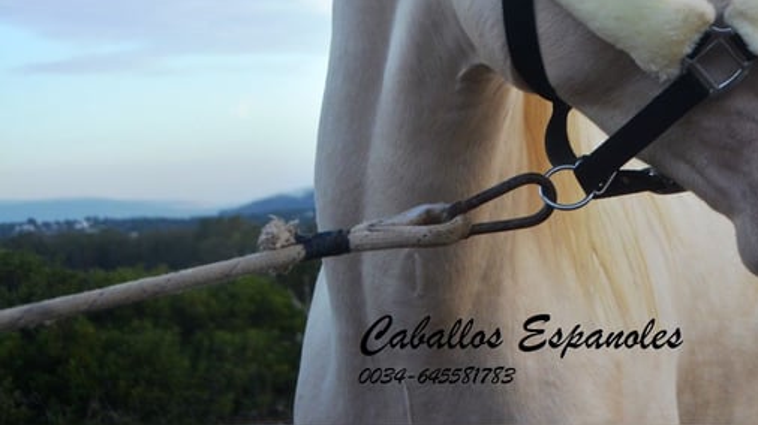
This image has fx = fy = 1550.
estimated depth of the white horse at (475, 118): 150.2 centimeters.
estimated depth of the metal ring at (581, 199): 150.5 centimeters.
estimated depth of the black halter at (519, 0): 137.9 centimeters.
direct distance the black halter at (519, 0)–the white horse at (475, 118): 17.2 centimeters.
